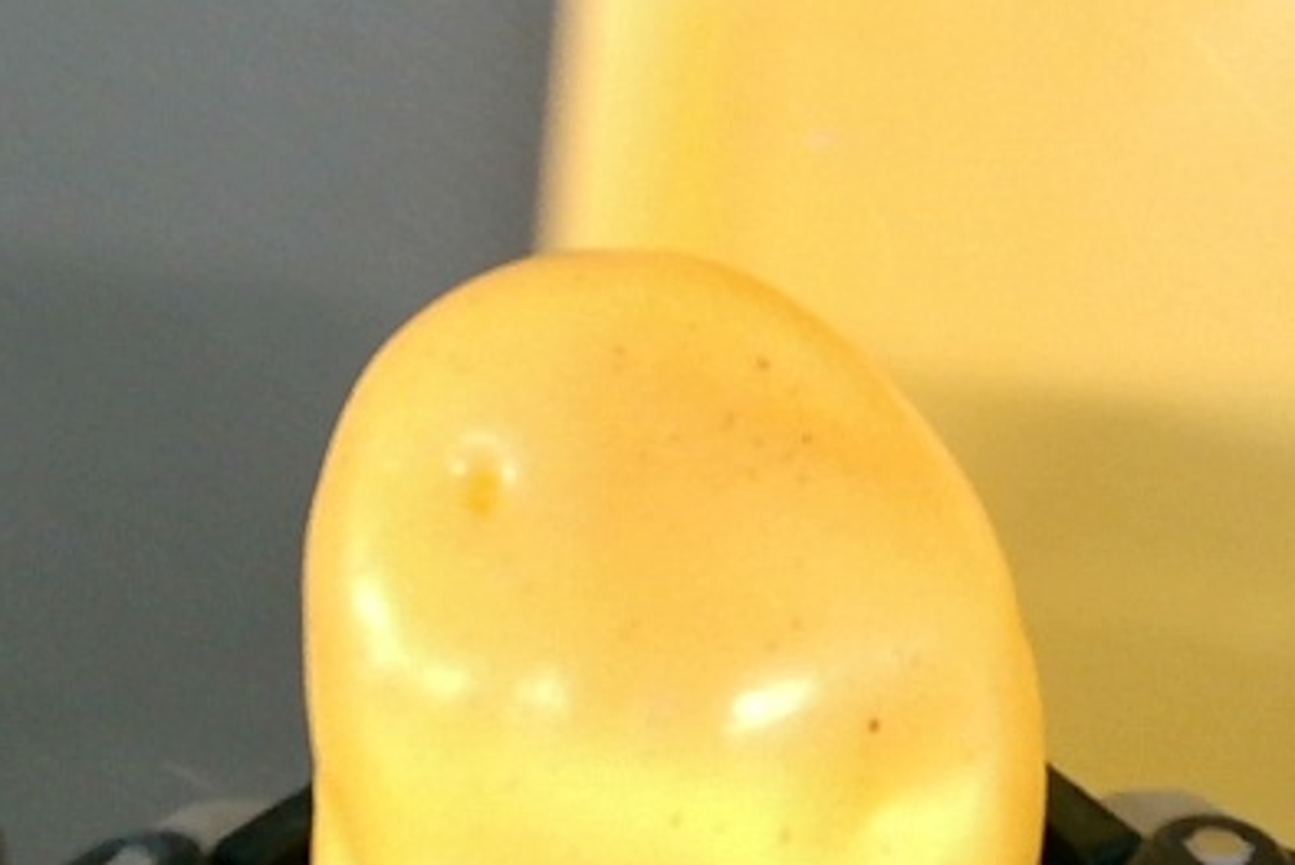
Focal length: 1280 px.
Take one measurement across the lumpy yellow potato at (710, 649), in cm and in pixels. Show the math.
Physical size: about 6.1 cm
Opposite edges: (304, 649), (1030, 649)
Size in the image = 1030 - 304 = 726 px
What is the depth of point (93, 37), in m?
0.25
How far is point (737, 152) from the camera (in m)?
0.24
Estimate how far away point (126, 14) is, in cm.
24.5
